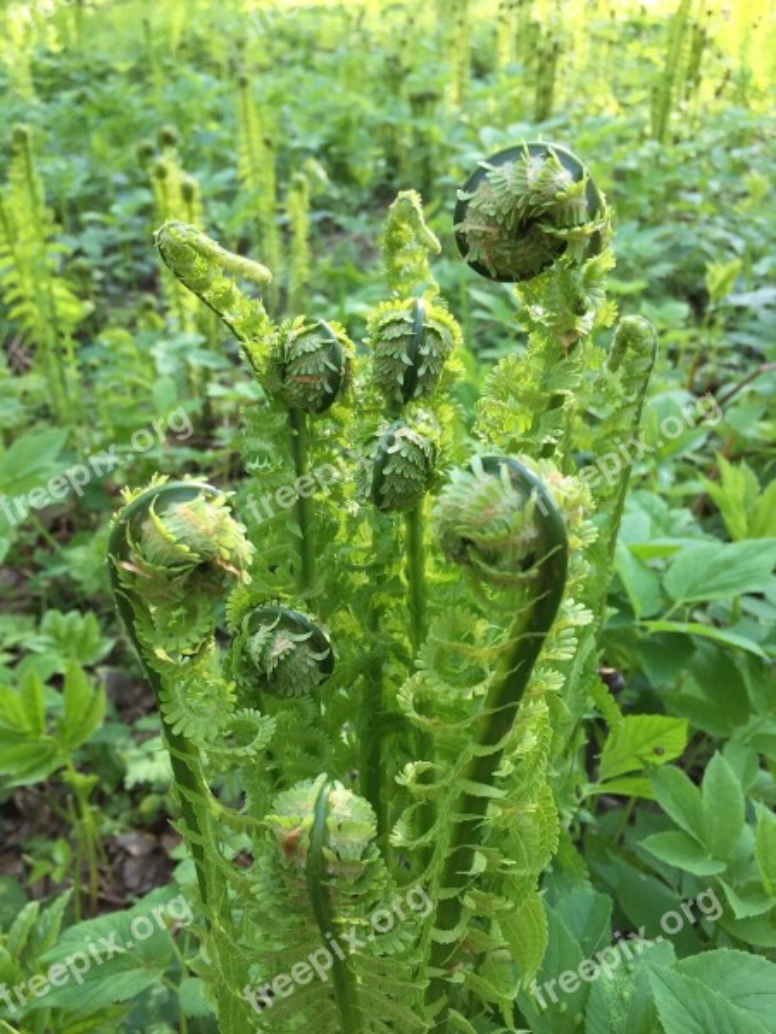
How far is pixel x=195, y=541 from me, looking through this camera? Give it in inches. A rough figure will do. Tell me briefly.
Judging by eye, pixel x=195, y=541 is 20 inches from the camera.
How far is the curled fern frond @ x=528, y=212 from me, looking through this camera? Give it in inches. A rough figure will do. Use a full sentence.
Judging by eye, the curled fern frond @ x=528, y=212 is 22 inches from the camera.
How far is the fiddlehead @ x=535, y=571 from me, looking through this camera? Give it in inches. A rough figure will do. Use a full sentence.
Judging by eye, the fiddlehead @ x=535, y=571 is 19 inches from the camera.
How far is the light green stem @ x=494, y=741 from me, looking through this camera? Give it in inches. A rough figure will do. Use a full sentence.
Judging by eye, the light green stem @ x=494, y=741 is 21 inches from the camera.
